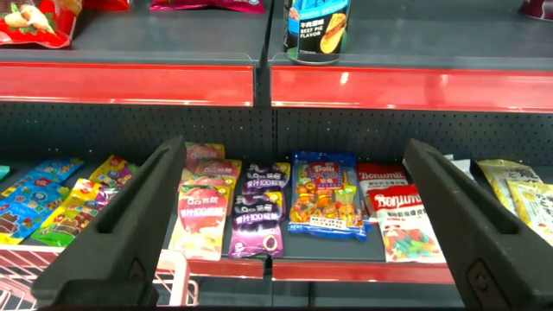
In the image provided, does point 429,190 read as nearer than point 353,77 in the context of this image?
Yes

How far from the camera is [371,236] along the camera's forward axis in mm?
594

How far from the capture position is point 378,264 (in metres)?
0.558

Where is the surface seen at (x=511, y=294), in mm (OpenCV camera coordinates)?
(59, 33, 71)

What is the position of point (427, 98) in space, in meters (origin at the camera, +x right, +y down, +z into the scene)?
(0.148, -0.062, 0.275)

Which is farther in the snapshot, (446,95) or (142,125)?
(142,125)

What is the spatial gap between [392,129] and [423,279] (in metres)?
0.343

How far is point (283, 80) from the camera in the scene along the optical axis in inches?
10.84

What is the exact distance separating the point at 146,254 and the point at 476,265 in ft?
0.325

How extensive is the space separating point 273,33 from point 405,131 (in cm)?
49.5

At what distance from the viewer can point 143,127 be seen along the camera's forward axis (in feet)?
2.309

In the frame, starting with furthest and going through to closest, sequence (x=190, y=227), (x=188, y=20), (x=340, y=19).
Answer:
1. (x=190, y=227)
2. (x=188, y=20)
3. (x=340, y=19)

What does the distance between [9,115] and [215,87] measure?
0.719 meters

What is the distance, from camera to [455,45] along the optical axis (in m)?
0.306

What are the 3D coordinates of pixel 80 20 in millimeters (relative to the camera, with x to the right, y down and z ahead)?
(-269, -194, 382)

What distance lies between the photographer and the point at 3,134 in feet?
2.395

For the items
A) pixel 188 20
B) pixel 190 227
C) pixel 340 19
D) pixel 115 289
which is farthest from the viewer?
pixel 190 227

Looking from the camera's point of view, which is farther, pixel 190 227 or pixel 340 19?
pixel 190 227

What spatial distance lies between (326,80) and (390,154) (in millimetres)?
544

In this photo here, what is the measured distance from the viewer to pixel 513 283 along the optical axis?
0.070 meters

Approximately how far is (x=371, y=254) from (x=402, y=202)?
136mm

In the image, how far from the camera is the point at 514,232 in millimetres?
80

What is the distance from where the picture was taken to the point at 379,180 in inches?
26.89
